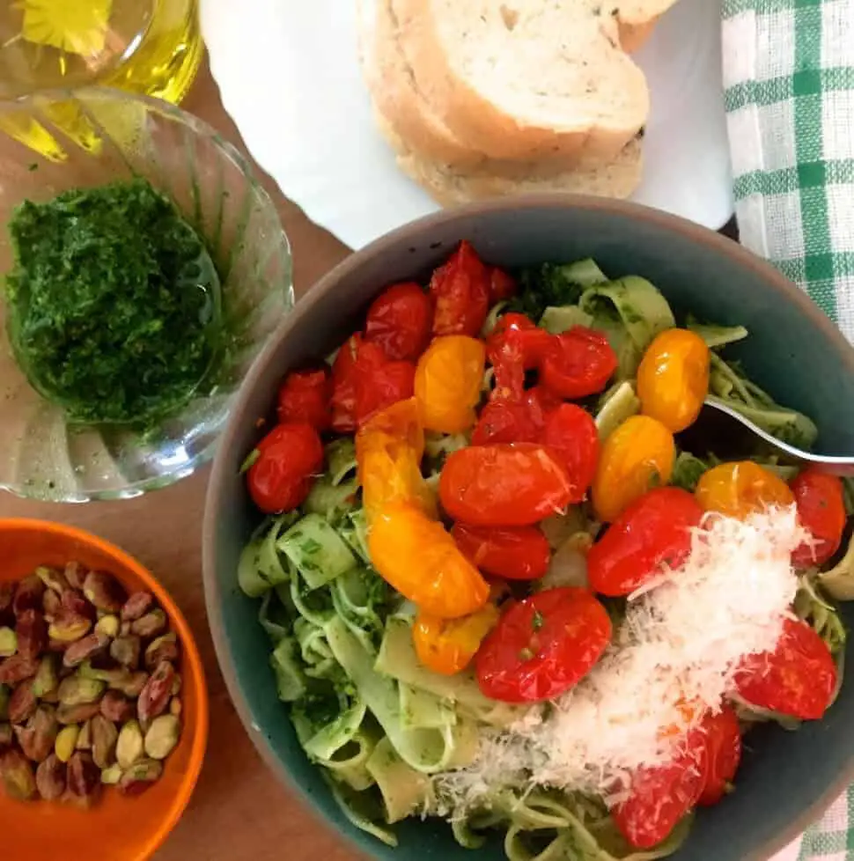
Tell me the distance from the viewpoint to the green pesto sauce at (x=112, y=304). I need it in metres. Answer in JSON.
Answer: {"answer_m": 0.502}
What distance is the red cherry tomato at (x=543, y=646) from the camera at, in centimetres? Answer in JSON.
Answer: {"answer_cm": 45.6}
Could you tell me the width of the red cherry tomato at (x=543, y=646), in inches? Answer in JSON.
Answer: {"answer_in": 1.1}
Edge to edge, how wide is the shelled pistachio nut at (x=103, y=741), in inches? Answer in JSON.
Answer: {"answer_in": 0.3}
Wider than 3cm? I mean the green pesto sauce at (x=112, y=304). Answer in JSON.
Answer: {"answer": true}
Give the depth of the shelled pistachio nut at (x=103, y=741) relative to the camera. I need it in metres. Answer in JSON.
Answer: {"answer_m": 0.526}
